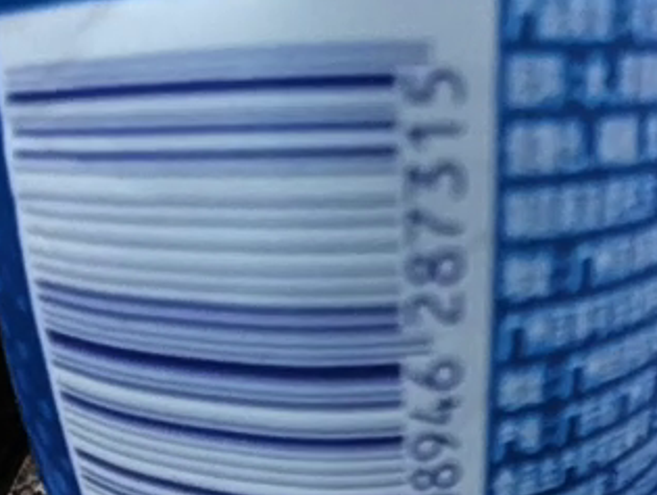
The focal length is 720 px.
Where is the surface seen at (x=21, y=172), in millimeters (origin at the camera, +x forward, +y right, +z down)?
(45, -21, -5)

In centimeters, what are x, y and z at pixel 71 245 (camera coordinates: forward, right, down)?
(4.4, -1.6, 0.0)

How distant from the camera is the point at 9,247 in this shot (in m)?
0.048

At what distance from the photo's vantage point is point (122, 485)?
0.158ft

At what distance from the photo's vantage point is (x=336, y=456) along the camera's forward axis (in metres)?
0.043

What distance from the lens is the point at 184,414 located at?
4.4 centimetres

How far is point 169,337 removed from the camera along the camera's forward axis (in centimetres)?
4.3

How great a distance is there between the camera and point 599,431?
4.6cm

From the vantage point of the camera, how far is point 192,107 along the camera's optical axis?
0.039 m

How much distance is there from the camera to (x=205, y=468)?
44 mm

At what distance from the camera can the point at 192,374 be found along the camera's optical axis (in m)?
0.043

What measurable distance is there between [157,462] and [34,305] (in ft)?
0.046

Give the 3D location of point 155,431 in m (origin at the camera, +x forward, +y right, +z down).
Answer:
(0.045, -0.012, 0.012)
